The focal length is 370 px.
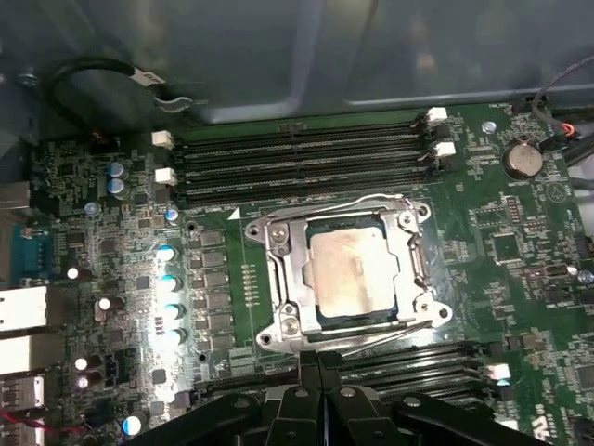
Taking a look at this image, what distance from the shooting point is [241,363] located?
18.2 cm

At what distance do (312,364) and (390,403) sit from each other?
3.8 cm

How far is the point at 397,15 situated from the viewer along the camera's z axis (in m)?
0.14

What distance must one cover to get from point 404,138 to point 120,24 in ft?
0.49

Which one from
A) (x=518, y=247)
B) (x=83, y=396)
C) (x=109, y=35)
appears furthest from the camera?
(x=518, y=247)

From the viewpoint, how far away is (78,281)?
0.18 metres

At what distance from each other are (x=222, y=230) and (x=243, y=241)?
12mm

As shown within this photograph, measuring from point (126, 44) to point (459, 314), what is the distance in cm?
20.2

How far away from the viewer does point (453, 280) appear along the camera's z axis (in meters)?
0.20

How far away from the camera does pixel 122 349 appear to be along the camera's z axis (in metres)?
0.18

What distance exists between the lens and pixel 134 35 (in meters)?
0.14

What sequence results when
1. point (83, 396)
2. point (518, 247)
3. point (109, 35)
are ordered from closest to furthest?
point (109, 35) → point (83, 396) → point (518, 247)

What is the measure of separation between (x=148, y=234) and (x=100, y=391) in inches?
3.07

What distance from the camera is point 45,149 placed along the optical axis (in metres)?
0.20

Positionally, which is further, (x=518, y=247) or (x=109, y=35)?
(x=518, y=247)

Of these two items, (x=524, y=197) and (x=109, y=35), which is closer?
(x=109, y=35)

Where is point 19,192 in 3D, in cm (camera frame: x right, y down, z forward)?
(-12.5, -1.6, 16.6)

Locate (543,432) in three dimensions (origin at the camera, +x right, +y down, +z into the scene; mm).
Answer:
(128, 105, 187)

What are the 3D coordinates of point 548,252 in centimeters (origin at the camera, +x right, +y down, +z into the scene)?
(14.5, 1.4, 20.7)

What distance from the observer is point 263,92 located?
191 mm

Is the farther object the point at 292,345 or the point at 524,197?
the point at 524,197

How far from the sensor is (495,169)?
0.21m

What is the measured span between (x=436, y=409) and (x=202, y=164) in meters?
0.15
